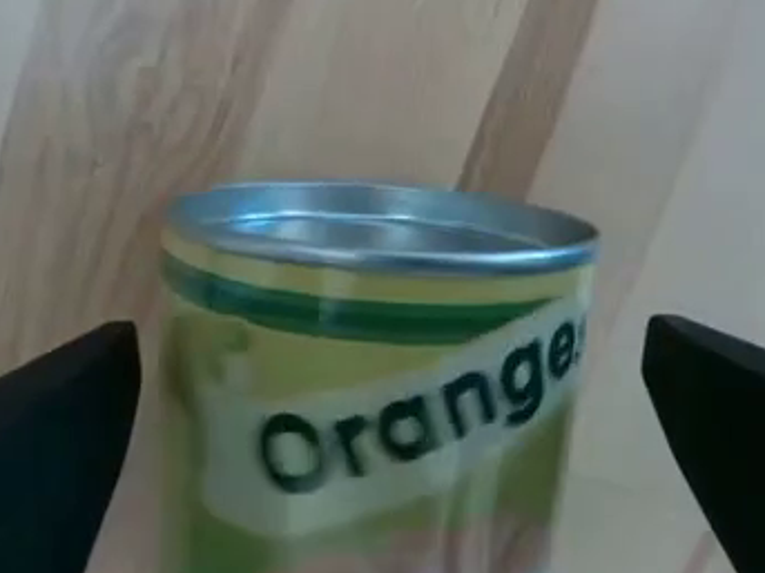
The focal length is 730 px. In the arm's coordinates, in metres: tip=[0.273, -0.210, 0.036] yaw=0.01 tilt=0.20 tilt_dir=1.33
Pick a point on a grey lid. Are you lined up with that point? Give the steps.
Grey lid: at (342, 221)
Spot straight below the gripper: (392, 351)
Offset right in the picture ≈ -0.005 m
Offset up in the picture ≈ 0.015 m
Picture right, in the arm's axes = (cos(yaw), sin(yaw)) = (cos(0.01), sin(0.01)) = (1.000, 0.010)
Picture up, in the arm's axes = (-sin(yaw), cos(yaw)) = (-0.010, 1.000)
Move = offset right × picture right + offset up × picture up = -0.005 × (1.000, 0.010) + 0.015 × (-0.010, 1.000) = (-0.005, 0.015) m
Goal = tip + move = (0.273, -0.210) + (-0.005, 0.015) = (0.268, -0.195) m
Distance to move = √((-0.005)² + 0.015²) = 0.016 m
Lined up (within 0.02 m)? 0.016 < 0.02, so yes
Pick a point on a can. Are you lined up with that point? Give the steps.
Can: at (375, 328)
Spot straight below the gripper: (392, 351)
Offset right in the picture ≈ -0.005 m
Offset up in the picture ≈ 0.010 m
Picture right, in the arm's axes = (cos(yaw), sin(yaw)) = (cos(0.01), sin(0.01)) = (1.000, 0.010)
Picture up, in the arm's axes = (-sin(yaw), cos(yaw)) = (-0.010, 1.000)
Move = offset right × picture right + offset up × picture up = -0.005 × (1.000, 0.010) + 0.010 × (-0.010, 1.000) = (-0.005, 0.010) m
Goal = tip + move = (0.273, -0.210) + (-0.005, 0.010) = (0.268, -0.200) m
Distance to move = √((-0.005)² + 0.010²) = 0.011 m
Lined up (within 0.02 m)? 0.011 < 0.02, so yes
